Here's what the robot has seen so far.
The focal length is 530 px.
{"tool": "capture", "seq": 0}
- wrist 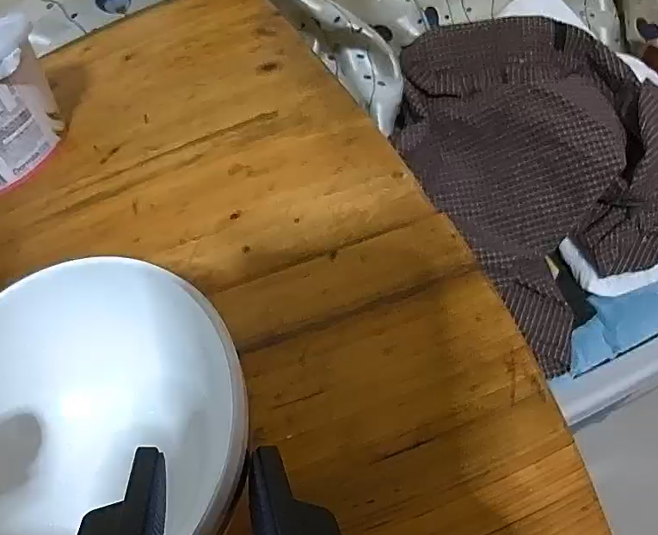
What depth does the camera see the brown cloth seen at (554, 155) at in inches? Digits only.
19.1

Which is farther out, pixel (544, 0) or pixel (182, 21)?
pixel (544, 0)

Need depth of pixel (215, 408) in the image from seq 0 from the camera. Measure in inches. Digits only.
5.2

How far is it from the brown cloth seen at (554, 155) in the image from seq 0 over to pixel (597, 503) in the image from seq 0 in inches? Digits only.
16.3

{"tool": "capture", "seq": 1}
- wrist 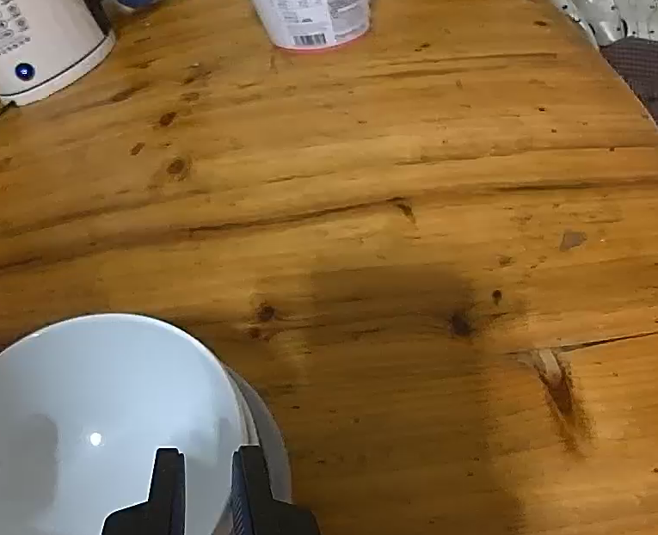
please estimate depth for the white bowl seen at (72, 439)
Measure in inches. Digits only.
6.5

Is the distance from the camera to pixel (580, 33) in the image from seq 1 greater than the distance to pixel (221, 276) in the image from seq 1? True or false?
True.

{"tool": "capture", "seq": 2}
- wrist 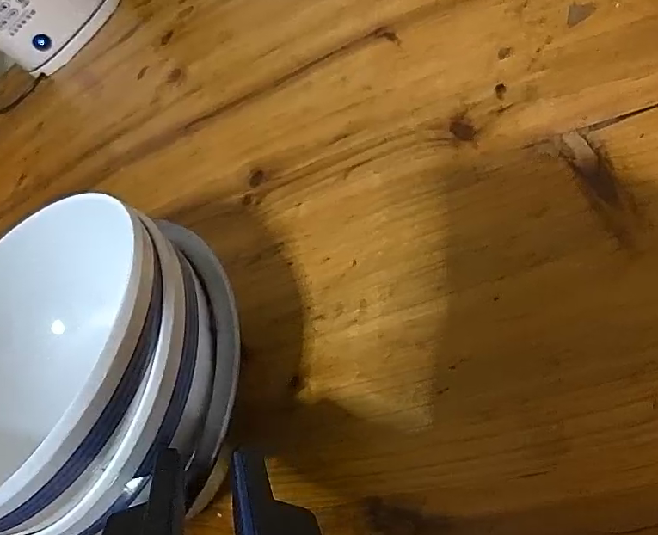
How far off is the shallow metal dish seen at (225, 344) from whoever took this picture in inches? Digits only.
5.3

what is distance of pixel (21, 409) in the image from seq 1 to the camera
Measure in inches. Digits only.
6.3

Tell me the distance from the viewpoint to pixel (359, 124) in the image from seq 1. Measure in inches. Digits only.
12.9

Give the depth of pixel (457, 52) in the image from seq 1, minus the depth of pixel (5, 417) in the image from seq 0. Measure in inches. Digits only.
9.0

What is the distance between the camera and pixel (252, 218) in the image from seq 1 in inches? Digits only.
11.4

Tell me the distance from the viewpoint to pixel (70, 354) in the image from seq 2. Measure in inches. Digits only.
6.4

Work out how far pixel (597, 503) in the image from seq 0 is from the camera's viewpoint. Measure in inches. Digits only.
5.5

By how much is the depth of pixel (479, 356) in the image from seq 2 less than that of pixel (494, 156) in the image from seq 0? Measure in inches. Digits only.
15.0

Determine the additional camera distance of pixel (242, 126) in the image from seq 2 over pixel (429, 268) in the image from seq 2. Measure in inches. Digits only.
3.3

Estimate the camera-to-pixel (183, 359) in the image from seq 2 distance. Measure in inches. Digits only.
4.7

